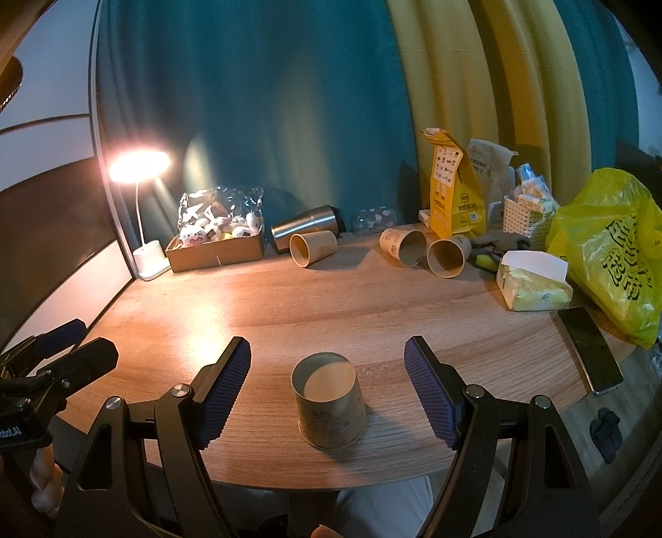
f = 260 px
Find the distance between the spot at (114, 288) and the spot at (141, 166). (Unit: m)
0.319 m
Find the distance between the spot at (399, 351) and the spot at (485, 224). (Unit: m)
0.360 m
Find the distance between the spot at (340, 73) and the spot at (229, 200). (Unit: m)
0.421 m
What's the z-distance of the spot at (141, 166) from the camera, in m?
0.461 m
